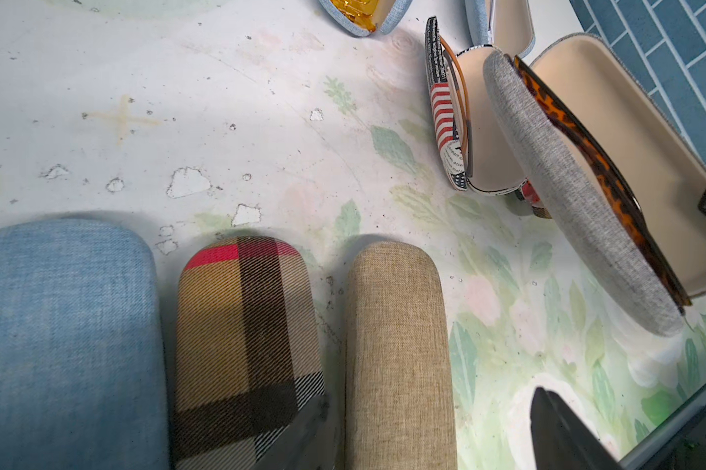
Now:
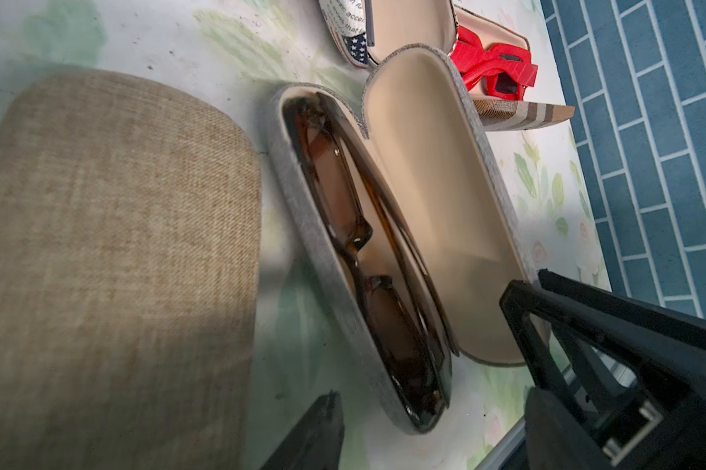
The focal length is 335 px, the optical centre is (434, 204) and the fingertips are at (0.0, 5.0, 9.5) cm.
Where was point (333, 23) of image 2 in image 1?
[447, 167]
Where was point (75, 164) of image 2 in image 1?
[381, 289]
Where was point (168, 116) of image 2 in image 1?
[403, 258]
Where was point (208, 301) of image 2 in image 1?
[433, 347]
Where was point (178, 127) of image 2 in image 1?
[408, 263]
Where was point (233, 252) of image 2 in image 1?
[437, 322]
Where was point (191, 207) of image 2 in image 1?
[419, 301]
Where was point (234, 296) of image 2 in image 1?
[441, 344]
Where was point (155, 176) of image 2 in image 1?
[405, 289]
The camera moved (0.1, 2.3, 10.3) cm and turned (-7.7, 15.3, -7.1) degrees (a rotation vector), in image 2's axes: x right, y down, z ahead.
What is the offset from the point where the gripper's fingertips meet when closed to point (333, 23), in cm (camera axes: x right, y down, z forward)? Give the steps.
Match in image 1: (447, 167)
Lens distortion: small, but non-square pixels can throw off triangulation
Depth by eye ≈ 16.6 cm
Right of the camera ≈ -5.0 cm
Down from the camera ≈ -8.5 cm
Offset = (right, down, depth) - fingertips = (-5.0, -8.5, 16.6) - (0.0, 5.0, 9.5) = (-5.0, -13.5, 7.1) cm
Would the fingertips close on that exact spot? no
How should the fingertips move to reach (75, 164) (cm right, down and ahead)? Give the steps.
Match in image 1: (381, 289)
Lens distortion: small
Without the rotation = (381, 289) rotated by (7.7, -15.3, 7.1) degrees = (277, 234)
Disparity in x = 277 - 75 = 202 px
Pixels from centre = 277 - 434 = -157 px
Depth = (focal length * move right - pixels from centre * move ahead) / disparity = (335 * 0.1 - (-157) * 10.3) / 202 = (33.5 - (-1617.1)) / 202 = 1650.6 / 202 = 8.2 cm
Right of the camera = (x - centre x) * depth / focal length = (75 - 434) * 8.2 / 335 = -8.8 cm
Down from the camera = (y - centre y) * depth / focal length = (164 - 204) * 8.2 / 335 = -1.0 cm
Offset = (right, down, depth) - fingertips = (-8.8, -1.0, 8.2) - (0.0, 5.0, 9.5) = (-8.8, -6.0, -1.3) cm
Would the fingertips close on that exact spot? no
